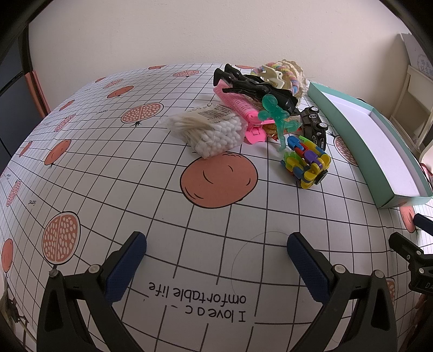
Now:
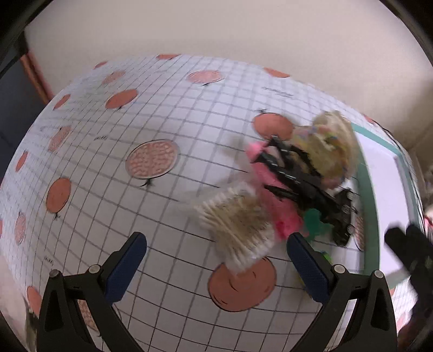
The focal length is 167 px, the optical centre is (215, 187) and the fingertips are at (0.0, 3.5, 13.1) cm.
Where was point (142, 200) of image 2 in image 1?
[130, 133]
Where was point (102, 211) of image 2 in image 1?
[94, 147]
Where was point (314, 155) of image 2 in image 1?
[269, 80]
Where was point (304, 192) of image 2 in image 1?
[258, 89]
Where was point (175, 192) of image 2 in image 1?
[158, 123]
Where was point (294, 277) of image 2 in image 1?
[279, 173]
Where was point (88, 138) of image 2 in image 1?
[91, 114]
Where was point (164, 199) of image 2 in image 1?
[148, 128]
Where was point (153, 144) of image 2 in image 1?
[143, 106]
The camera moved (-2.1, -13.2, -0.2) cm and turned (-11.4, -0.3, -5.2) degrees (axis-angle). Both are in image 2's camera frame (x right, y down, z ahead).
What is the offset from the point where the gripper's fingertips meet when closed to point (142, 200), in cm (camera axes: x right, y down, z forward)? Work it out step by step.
Same point in image 1: (130, 133)
Lens distortion: too large to triangulate
Depth ≈ 17.3 cm
Right of the camera ≈ -8.2 cm
Down from the camera ≈ 1.5 cm
Offset = (right, down, depth) - fingertips = (-8.2, 1.5, 17.3) - (0.0, 3.5, 13.1) = (-8.2, -2.0, 4.2) cm
Would the fingertips close on that exact spot? no
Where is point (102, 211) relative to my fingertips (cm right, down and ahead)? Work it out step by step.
Same point in image 1: (94, 147)
Lens distortion: too large to triangulate
Depth ≈ 16.4 cm
Right of the camera ≈ -13.4 cm
Down from the camera ≈ 2.9 cm
Offset = (right, down, depth) - fingertips = (-13.4, 2.9, 16.4) - (0.0, 3.5, 13.1) = (-13.4, -0.6, 3.3) cm
Would the fingertips close on that exact spot? no
